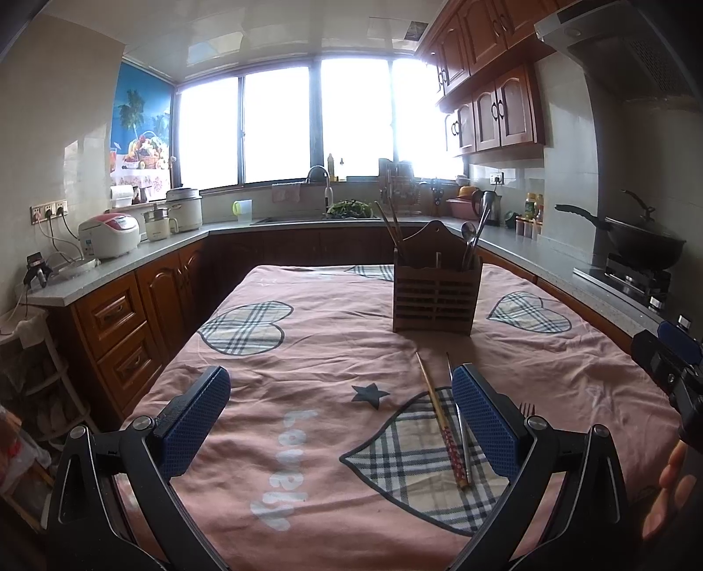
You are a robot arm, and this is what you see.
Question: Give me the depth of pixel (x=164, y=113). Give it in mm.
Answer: I'd estimate 1677 mm.

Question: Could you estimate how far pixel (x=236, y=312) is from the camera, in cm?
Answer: I'd estimate 53 cm.

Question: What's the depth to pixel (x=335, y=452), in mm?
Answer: Roughly 229 mm from the viewpoint.

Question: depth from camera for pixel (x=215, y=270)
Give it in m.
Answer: The depth is 1.62 m.

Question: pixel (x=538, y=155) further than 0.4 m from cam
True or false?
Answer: True

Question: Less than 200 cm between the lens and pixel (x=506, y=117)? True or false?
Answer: True

